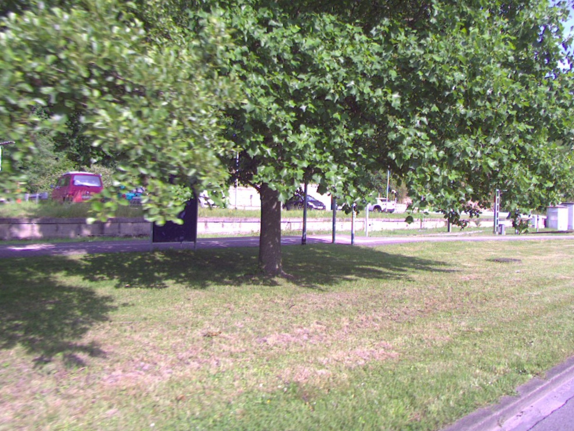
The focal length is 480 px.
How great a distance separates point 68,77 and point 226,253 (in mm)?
10941

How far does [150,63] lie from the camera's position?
2.83 m

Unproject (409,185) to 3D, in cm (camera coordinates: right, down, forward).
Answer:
(180, -43, 708)

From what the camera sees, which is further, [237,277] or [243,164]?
[243,164]

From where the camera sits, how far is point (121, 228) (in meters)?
23.5

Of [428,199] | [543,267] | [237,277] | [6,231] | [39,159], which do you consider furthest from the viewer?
[6,231]

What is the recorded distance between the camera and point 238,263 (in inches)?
485

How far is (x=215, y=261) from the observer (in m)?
12.4

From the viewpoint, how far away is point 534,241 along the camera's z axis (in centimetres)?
2051

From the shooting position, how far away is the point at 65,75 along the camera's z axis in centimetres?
284

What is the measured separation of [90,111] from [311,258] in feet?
37.1

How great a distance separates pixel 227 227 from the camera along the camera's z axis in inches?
1085

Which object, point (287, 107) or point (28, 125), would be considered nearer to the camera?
point (28, 125)

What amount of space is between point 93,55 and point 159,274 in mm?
8329

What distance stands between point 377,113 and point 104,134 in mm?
5356

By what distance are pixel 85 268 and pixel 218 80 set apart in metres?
8.43

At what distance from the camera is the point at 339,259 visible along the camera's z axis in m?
13.5

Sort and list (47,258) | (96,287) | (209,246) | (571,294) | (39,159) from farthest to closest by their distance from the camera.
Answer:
1. (209,246)
2. (47,258)
3. (96,287)
4. (571,294)
5. (39,159)

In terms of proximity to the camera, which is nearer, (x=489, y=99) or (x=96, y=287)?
(x=489, y=99)

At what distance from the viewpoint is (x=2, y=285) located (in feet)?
28.4

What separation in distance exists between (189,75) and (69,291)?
6.68 m

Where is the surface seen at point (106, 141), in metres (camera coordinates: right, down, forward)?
(-0.94, -0.37, 2.45)

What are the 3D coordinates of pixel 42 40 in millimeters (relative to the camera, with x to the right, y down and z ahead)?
(-1295, -888, 2470)
